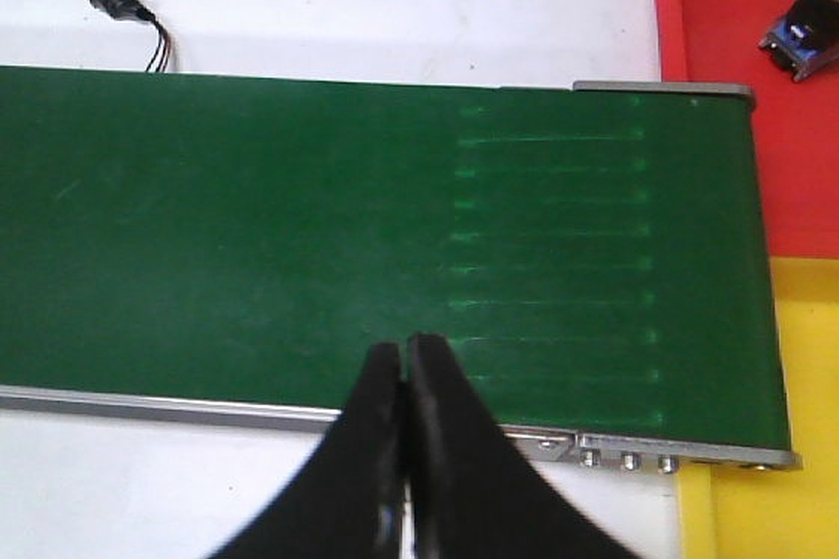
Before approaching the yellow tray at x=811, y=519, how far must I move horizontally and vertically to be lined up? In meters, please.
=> right: 0.17 m, down: 0.16 m
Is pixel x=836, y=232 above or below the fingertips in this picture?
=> above
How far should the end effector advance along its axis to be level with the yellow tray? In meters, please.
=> ~0.14 m
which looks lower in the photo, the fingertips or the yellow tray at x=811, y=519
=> the yellow tray at x=811, y=519
